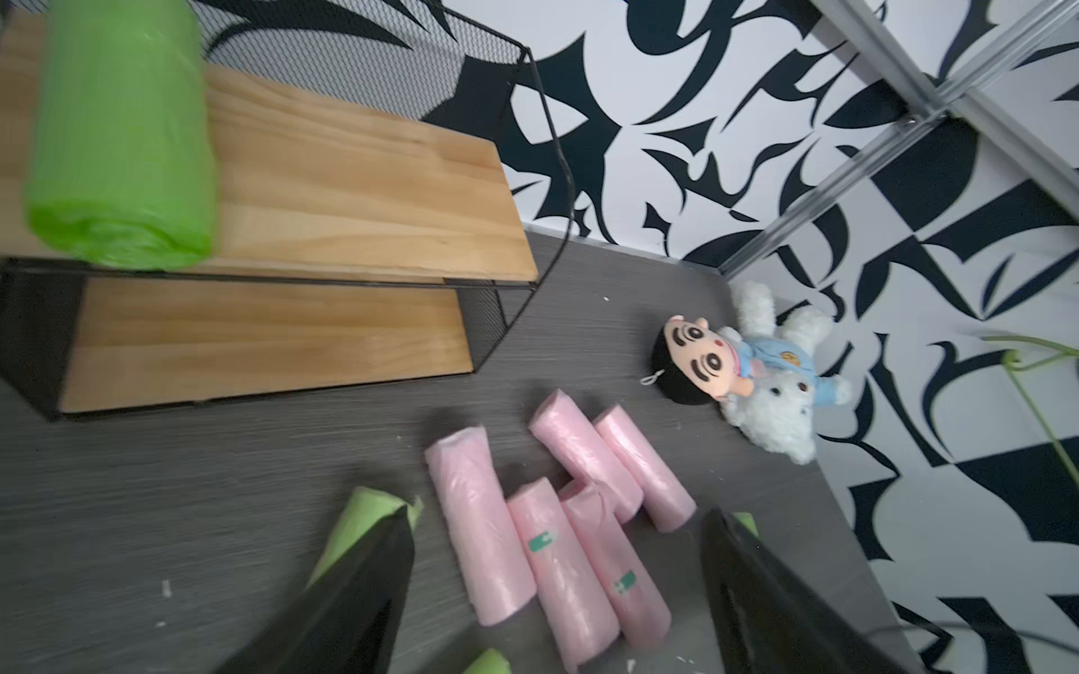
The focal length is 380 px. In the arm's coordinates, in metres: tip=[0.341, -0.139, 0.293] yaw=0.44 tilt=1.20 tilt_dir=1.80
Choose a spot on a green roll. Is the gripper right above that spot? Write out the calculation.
Green roll: at (121, 186)
Going straight down, the gripper lands at: (374, 609)
Gap right in the picture ~ -0.157 m
Gap up in the picture ~ 0.112 m
Picture right, in the arm's axes = (cos(yaw), sin(yaw)) = (cos(0.44), sin(0.44)) = (0.905, 0.426)
Picture up, in the arm's axes = (-sin(yaw), cos(yaw)) = (-0.426, 0.905)
Move = gap right * picture right + gap up * picture up = -0.157 * (0.905, 0.426) + 0.112 * (-0.426, 0.905) = (-0.190, 0.034) m
Target = tip + move = (0.341, -0.139) + (-0.190, 0.034) = (0.151, -0.105) m
Length of the move = sqrt((-0.190)**2 + 0.034**2) = 0.193 m
Lined up (within 0.02 m)? 0.193 >= 0.02, so no
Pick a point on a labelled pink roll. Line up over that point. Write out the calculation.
Labelled pink roll: at (500, 583)
Going straight down, the gripper lands at: (374, 609)
Gap right in the picture ~ 0.084 m
Gap up in the picture ~ 0.016 m
Picture right, in the arm's axes = (cos(yaw), sin(yaw)) = (cos(0.44), sin(0.44)) = (0.905, 0.426)
Picture up, in the arm's axes = (-sin(yaw), cos(yaw)) = (-0.426, 0.905)
Move = gap right * picture right + gap up * picture up = 0.084 * (0.905, 0.426) + 0.016 * (-0.426, 0.905) = (0.069, 0.050) m
Target = tip + move = (0.341, -0.139) + (0.069, 0.050) = (0.410, -0.089) m
Length of the move = sqrt(0.069**2 + 0.050**2) = 0.085 m
Lined up already (within 0.02 m)? 0.085 >= 0.02, so no
